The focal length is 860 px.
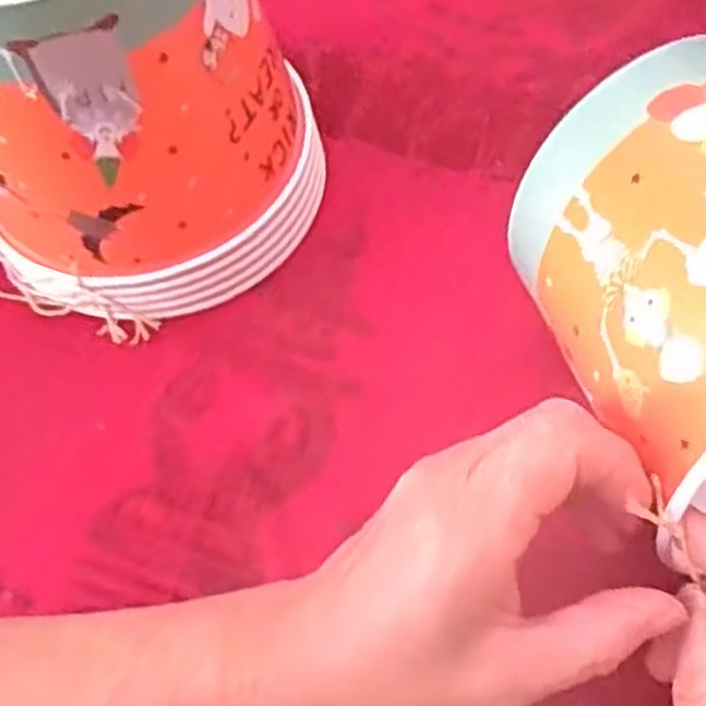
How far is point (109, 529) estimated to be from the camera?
37.7 centimetres

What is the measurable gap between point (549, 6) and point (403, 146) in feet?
0.438

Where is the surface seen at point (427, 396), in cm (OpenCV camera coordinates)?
(3.5, 2.0, 38.8)

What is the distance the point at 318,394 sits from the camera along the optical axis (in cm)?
39.1

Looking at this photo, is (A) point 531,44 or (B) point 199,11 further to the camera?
(A) point 531,44

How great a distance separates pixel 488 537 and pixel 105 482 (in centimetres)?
21.2

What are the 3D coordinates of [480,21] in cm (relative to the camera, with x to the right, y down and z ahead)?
(7.6, -19.5, 50.0)

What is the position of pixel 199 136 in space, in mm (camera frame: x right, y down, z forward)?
(-61, -87, 355)

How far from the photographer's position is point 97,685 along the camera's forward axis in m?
0.283

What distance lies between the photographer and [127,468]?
38.9 centimetres

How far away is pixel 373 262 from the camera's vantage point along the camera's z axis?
0.427 metres

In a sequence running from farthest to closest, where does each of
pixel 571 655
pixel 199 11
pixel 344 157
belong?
pixel 344 157
pixel 199 11
pixel 571 655

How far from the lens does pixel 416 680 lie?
9.51 inches

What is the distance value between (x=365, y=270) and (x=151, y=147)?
0.402 ft

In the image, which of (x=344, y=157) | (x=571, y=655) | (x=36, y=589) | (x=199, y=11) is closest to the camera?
(x=571, y=655)

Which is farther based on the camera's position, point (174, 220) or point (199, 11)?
point (174, 220)

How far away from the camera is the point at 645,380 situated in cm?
25.8

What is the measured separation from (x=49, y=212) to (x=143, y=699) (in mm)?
197

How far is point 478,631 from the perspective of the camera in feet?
0.776

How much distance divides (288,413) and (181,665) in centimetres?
13.4

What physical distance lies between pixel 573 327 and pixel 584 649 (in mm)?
110

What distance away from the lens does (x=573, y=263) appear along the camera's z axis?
293 mm

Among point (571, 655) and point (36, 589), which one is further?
point (36, 589)
